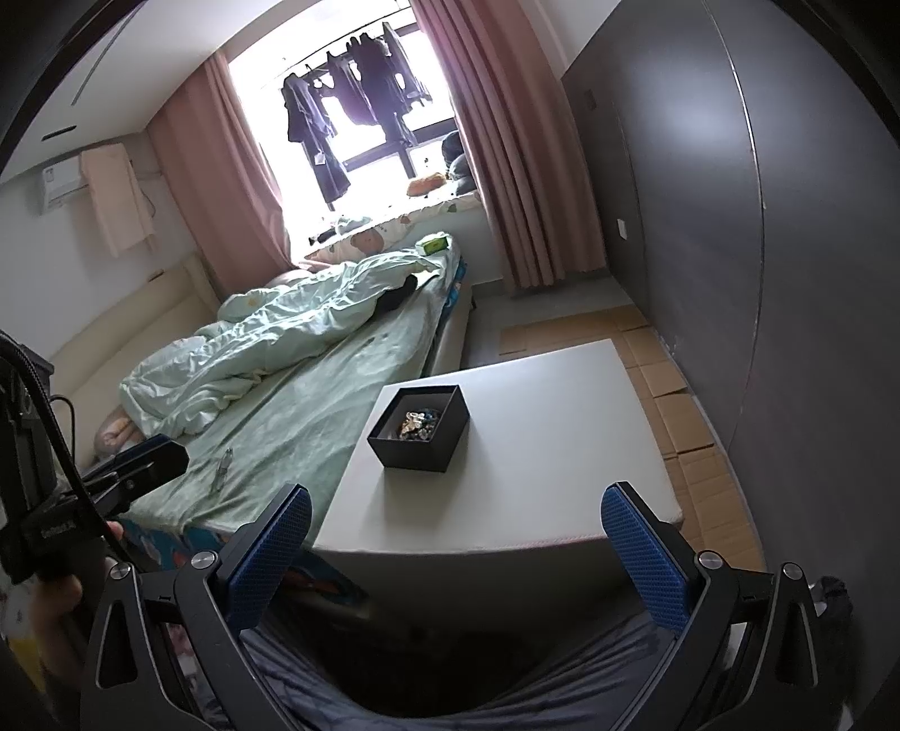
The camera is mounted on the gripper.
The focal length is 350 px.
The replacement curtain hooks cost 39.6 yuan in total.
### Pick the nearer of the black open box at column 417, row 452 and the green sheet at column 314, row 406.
black open box

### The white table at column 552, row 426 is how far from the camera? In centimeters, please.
45.0

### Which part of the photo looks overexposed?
The window area is overexposed by the bright daylight coming in.

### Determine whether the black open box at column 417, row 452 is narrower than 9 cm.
no

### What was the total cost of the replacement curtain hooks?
The replacement curtain hooks cost 39.6 yuan in total.

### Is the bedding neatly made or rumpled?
The bedding is rumpled and left bunched up on the bed.

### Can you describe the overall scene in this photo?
It shows a bedroom with an unmade bed, pink curtains and dark clothes hanging in front of a window. In the foreground, a white table holds a small dark box with shiny items inside, and black and blue gripper jaws reach in from the bottom edge. Flattened cardboard covers part of the floor beside a dark wall panel.

